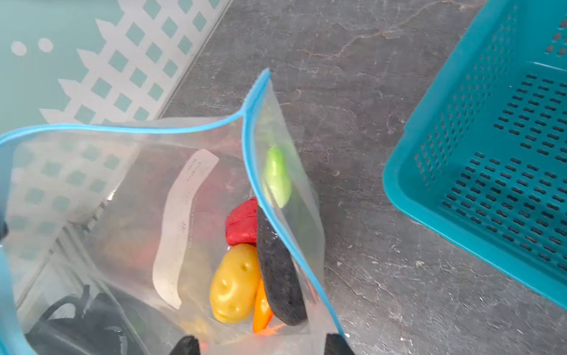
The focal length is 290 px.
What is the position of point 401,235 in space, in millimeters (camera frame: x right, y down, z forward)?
(137, 65, 345)

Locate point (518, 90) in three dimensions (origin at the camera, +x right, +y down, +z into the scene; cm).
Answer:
(26.2, -9.0, 34.6)

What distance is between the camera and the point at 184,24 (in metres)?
0.635

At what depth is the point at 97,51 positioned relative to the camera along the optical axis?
0.524m

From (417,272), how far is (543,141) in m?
0.181

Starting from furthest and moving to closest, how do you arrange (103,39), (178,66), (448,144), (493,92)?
(178,66) → (103,39) → (493,92) → (448,144)

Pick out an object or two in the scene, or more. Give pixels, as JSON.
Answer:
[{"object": "dark eggplant", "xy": [278, 275]}, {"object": "yellow potato", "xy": [234, 281]}]

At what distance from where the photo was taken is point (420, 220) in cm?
24.5

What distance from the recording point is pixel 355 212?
373 mm

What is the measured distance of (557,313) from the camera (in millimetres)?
276

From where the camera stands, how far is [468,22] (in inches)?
15.63

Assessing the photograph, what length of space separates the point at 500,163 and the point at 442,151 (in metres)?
0.070

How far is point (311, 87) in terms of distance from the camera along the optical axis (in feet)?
1.512

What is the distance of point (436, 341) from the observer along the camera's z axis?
0.300 metres

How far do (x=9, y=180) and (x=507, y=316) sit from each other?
39.0 cm

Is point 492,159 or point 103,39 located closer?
point 492,159

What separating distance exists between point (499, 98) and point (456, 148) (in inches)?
2.93

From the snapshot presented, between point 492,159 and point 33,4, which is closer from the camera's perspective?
point 492,159
